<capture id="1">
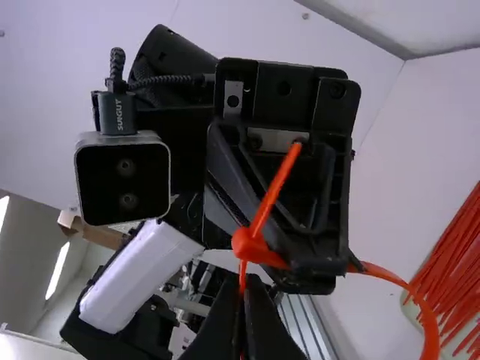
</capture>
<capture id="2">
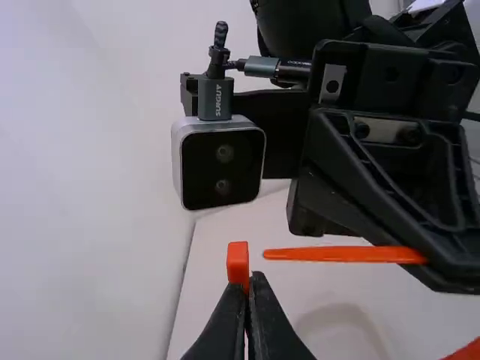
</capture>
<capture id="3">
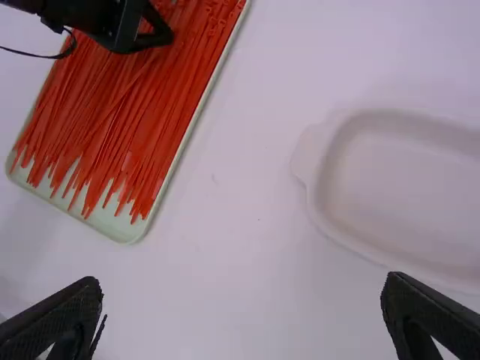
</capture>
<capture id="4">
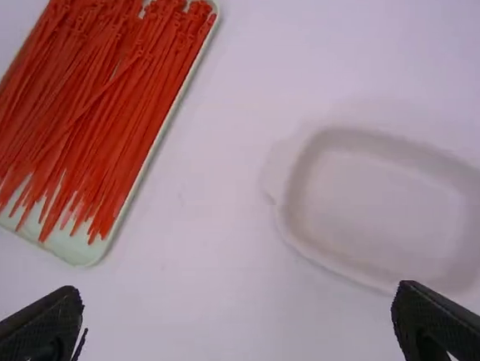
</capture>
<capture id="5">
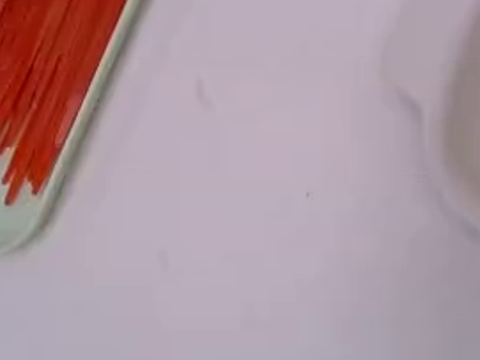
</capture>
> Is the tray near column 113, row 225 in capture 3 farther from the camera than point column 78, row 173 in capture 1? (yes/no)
yes
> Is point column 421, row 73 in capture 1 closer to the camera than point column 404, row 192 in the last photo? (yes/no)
no
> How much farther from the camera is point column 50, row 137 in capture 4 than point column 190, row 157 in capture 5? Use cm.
6.6 cm
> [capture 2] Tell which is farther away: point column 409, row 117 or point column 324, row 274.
point column 324, row 274
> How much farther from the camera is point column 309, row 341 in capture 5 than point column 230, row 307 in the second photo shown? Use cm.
25.6 cm
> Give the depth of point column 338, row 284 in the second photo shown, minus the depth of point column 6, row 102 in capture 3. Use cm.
10.5 cm
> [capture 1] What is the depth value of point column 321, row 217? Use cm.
approx. 9.6 cm
